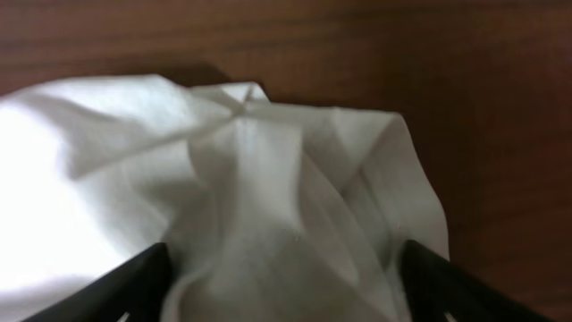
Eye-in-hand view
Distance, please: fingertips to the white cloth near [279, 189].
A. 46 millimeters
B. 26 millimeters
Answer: B
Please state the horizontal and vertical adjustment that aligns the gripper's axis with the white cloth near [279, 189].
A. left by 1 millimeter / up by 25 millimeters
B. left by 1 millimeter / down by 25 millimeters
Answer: A
